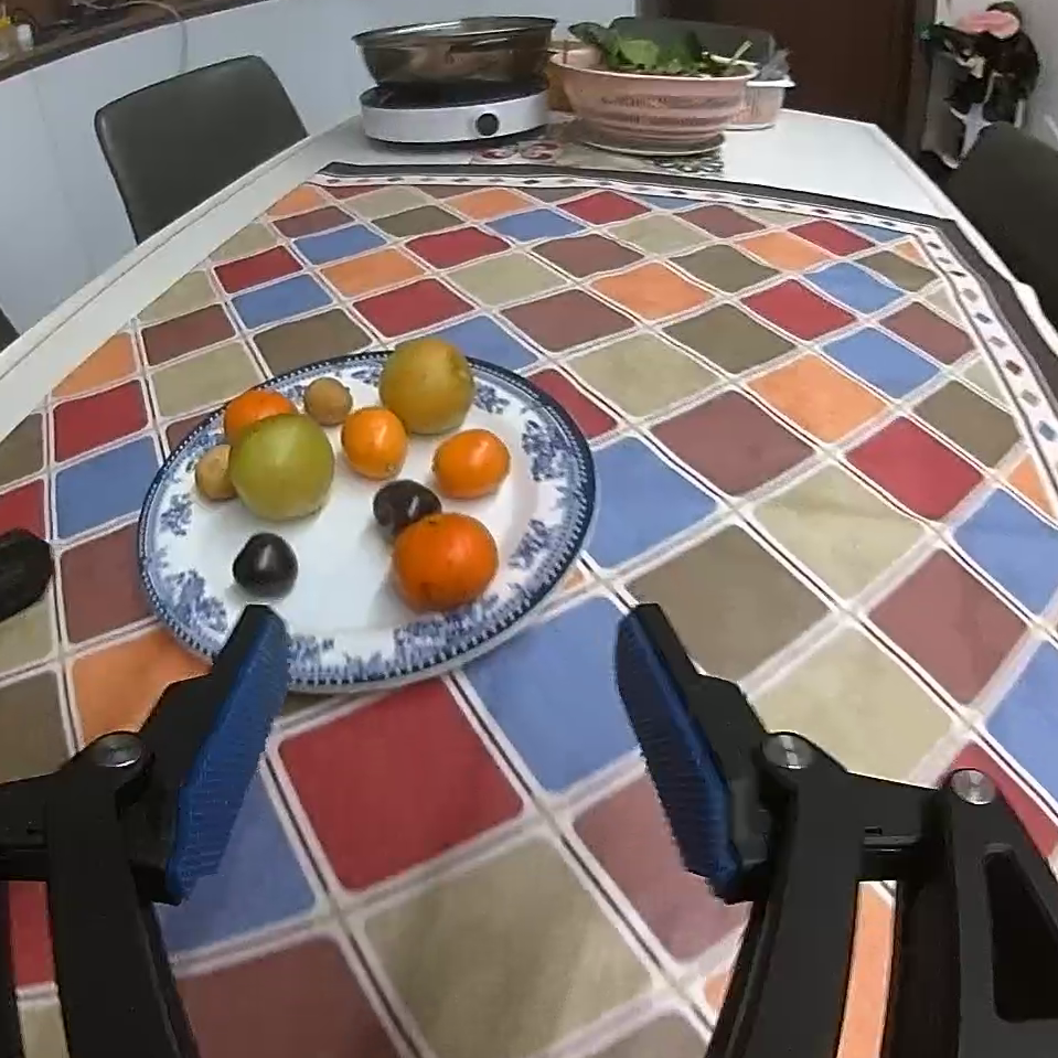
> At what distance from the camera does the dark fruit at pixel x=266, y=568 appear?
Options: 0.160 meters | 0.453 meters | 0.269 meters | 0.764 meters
0.269 meters
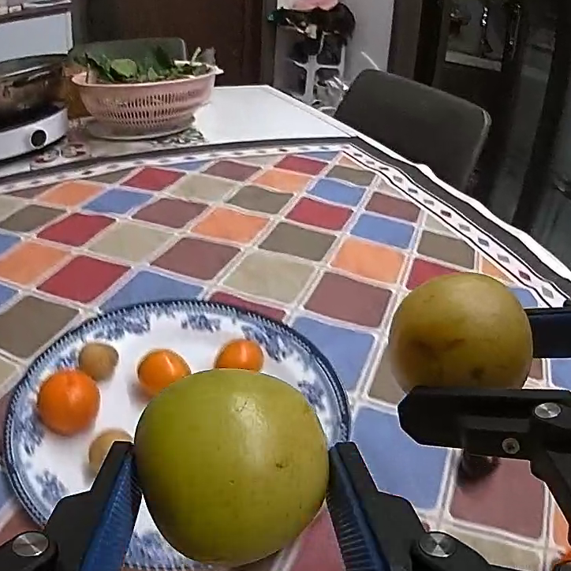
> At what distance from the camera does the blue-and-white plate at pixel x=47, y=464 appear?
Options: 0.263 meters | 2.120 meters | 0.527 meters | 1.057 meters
0.263 meters
